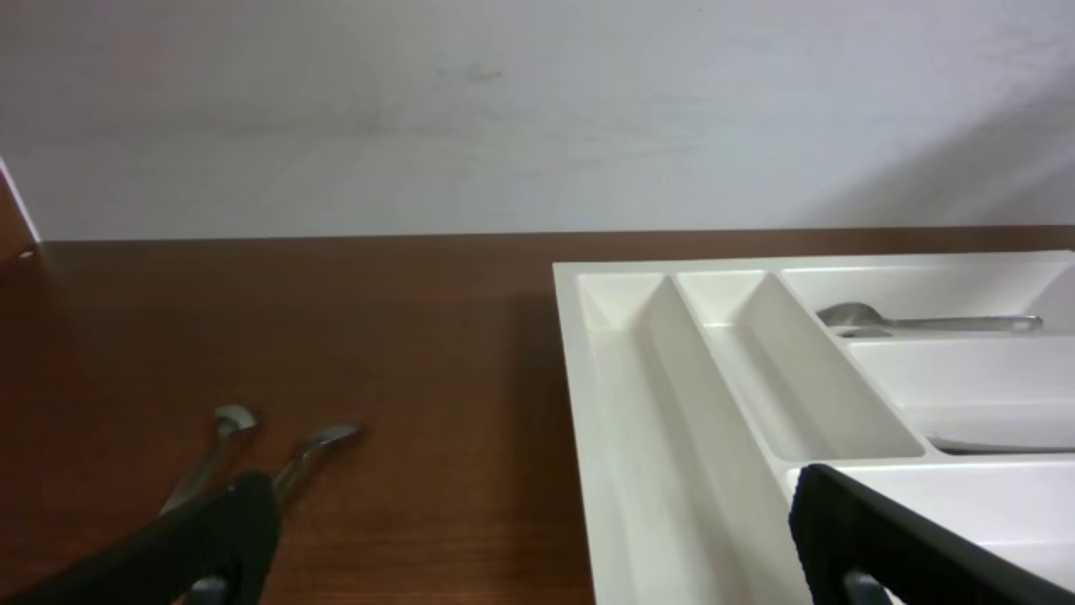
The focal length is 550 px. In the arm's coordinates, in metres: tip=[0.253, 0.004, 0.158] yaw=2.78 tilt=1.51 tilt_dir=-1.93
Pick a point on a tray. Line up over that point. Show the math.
Tray: at (726, 392)
Going straight down, the gripper lands: below the image
Gap right in the image: about 0.107 m
Gap up in the image: about 0.178 m
Image right, in the arm's axes = (cos(yaw), sin(yaw)) = (cos(2.78), sin(2.78)) = (-0.935, 0.354)
Image up, in the arm's axes = (-sin(yaw), cos(yaw)) = (-0.354, -0.935)
Move = gap right * image right + gap up * image up = 0.107 * (-0.935, 0.354) + 0.178 * (-0.354, -0.935) = (-0.163, -0.129) m
Goal = tip + move = (0.253, 0.004) + (-0.163, -0.129) = (0.090, -0.125) m
Distance to move = sqrt((-0.163)^2 + (-0.129)^2) = 0.208 m
Already lined up (within 0.02 m)? 0.208 >= 0.02, so no
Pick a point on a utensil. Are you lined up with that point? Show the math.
Utensil: at (849, 313)
Going straight down, the gripper lands: below the image
Gap right in the image: about 0.250 m
Gap up in the image: about 0.311 m
Image right, in the arm's axes = (cos(yaw), sin(yaw)) = (cos(2.78), sin(2.78)) = (-0.935, 0.354)
Image up, in the arm's axes = (-sin(yaw), cos(yaw)) = (-0.354, -0.935)
Move = gap right * image right + gap up * image up = 0.250 * (-0.935, 0.354) + 0.311 * (-0.354, -0.935) = (-0.344, -0.202) m
Goal = tip + move = (0.253, 0.004) + (-0.344, -0.202) = (-0.091, -0.198) m
Distance to move = sqrt((-0.344)^2 + (-0.202)^2) = 0.399 m
Lined up (within 0.02 m)? 0.399 >= 0.02, so no
